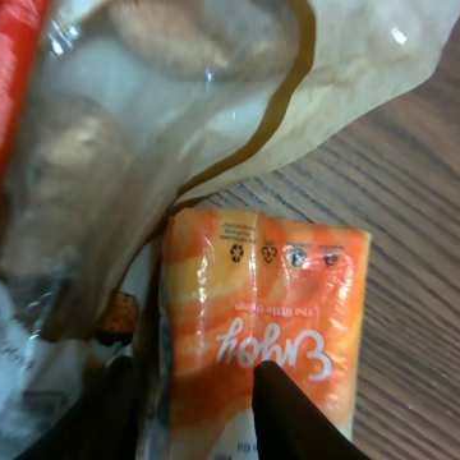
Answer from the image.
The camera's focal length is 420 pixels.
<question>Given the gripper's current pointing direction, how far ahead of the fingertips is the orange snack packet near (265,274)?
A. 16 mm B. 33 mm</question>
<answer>A.</answer>
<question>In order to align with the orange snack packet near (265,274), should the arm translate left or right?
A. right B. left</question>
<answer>A.</answer>
